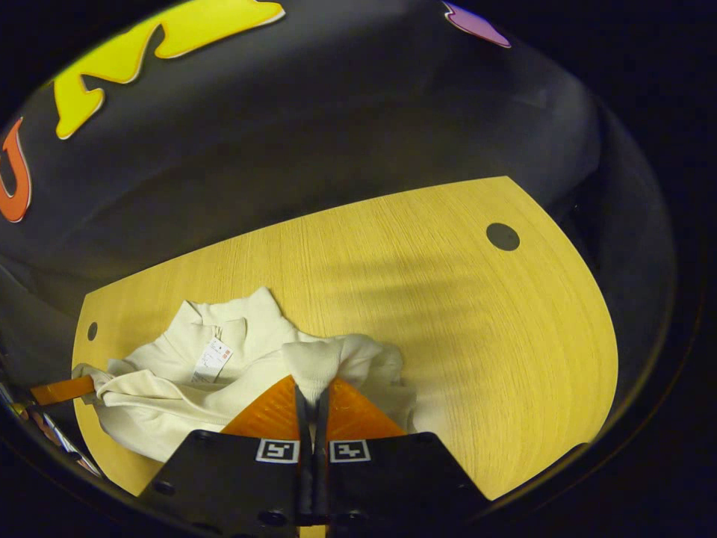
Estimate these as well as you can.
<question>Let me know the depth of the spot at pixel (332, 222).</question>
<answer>roughly 0.377 m</answer>
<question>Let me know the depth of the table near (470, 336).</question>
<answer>roughly 0.250 m</answer>
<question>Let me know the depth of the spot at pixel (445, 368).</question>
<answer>roughly 0.231 m</answer>
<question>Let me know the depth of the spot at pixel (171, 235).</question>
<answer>roughly 0.316 m</answer>
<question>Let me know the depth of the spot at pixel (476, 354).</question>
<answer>roughly 0.235 m</answer>
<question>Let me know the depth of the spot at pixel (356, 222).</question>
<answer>roughly 0.373 m</answer>
